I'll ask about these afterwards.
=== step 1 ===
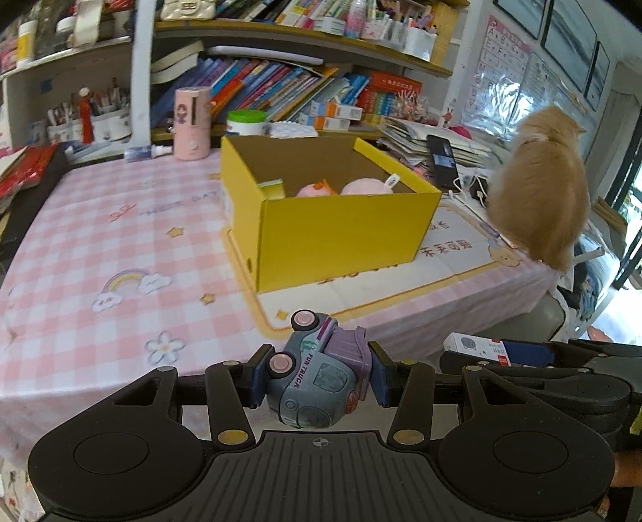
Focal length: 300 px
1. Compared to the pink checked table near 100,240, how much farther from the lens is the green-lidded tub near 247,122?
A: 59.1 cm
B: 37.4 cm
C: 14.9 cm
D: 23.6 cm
D
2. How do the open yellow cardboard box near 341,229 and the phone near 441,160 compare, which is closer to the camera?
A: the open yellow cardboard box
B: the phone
A
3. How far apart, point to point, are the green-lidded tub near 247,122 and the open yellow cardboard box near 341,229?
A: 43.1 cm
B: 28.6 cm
A
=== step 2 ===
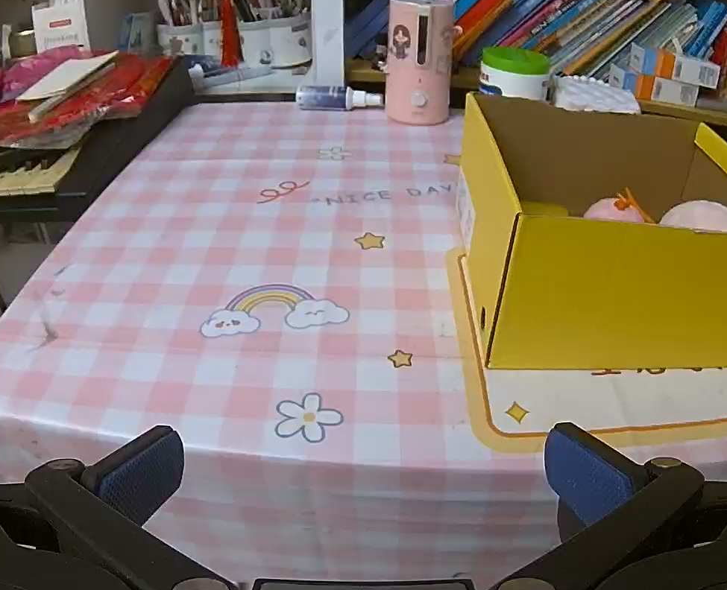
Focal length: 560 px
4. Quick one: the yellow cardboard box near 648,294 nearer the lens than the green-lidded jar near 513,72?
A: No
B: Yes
B
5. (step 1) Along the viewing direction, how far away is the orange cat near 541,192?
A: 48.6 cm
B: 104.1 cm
A
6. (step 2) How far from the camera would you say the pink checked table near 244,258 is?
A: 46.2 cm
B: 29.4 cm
A
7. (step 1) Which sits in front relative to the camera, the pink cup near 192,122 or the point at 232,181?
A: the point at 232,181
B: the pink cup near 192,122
A
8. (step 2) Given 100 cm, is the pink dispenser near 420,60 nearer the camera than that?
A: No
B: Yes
B
